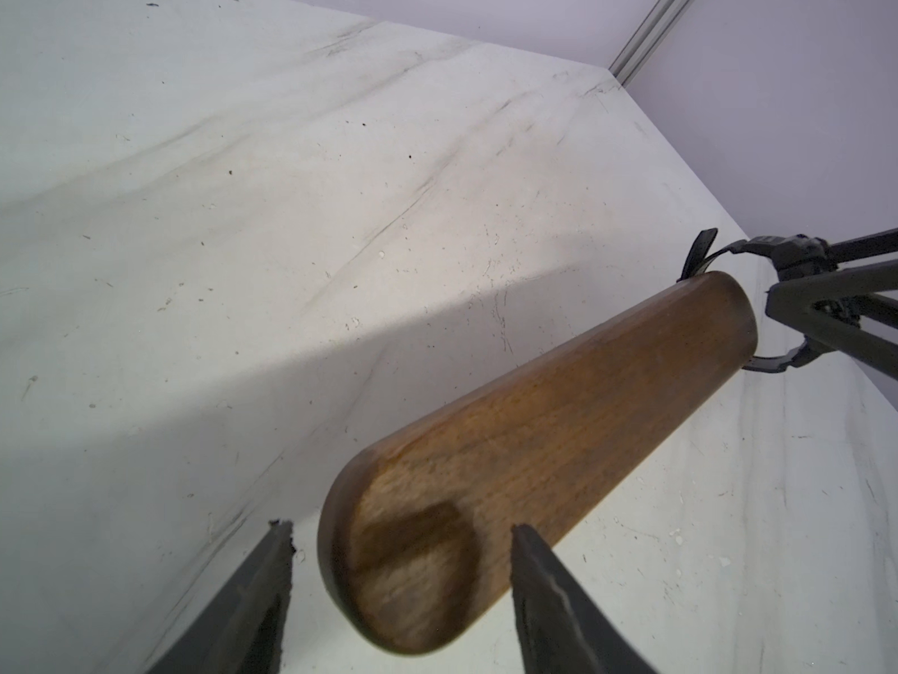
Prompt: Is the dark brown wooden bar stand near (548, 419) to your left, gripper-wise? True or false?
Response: False.

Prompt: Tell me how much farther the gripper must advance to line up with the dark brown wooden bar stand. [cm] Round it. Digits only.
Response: 4

